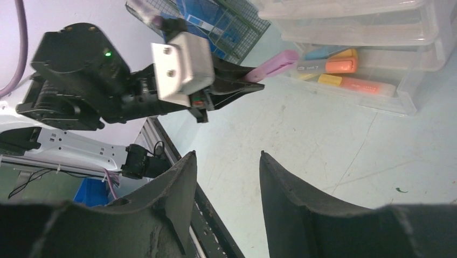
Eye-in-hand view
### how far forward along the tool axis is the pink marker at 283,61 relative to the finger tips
Estimated 5.3 inches.

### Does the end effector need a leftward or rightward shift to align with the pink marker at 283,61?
Going by the photo, right.

